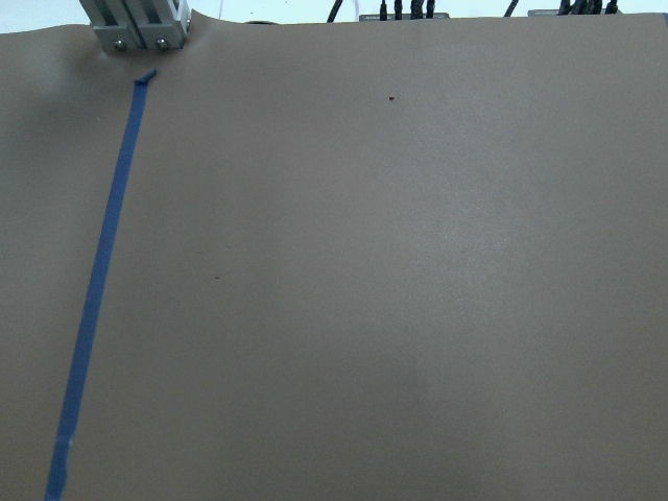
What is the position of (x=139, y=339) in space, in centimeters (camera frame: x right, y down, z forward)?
(-11.4, 5.3, 28.1)

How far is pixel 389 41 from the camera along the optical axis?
375 mm

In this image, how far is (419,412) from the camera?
258 millimetres

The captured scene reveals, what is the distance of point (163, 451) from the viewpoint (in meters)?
0.254

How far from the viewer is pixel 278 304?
287mm

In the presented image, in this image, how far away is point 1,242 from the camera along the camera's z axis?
1.023 ft

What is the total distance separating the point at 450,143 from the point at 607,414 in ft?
0.621

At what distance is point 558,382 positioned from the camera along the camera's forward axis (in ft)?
0.859

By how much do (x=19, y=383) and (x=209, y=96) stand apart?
0.225 m

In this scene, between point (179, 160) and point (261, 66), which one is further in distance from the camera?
point (261, 66)

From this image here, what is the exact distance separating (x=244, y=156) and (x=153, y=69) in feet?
0.363

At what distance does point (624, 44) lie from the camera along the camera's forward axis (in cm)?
36.3

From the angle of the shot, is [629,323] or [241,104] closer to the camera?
[629,323]

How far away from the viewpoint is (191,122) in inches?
13.72

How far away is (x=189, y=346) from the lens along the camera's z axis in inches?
10.97

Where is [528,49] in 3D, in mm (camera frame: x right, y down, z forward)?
(146, -151, 365)

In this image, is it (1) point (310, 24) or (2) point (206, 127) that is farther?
(1) point (310, 24)

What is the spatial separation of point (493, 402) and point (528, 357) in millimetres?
33

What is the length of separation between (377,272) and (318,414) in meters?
0.089

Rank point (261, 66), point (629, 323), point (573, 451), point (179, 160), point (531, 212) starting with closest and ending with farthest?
point (573, 451) < point (629, 323) < point (531, 212) < point (179, 160) < point (261, 66)

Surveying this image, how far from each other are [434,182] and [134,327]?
0.208m

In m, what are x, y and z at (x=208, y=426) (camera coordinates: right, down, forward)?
(-0.068, 0.095, 0.259)

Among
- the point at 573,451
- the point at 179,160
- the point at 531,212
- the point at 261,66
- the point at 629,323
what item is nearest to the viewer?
the point at 573,451
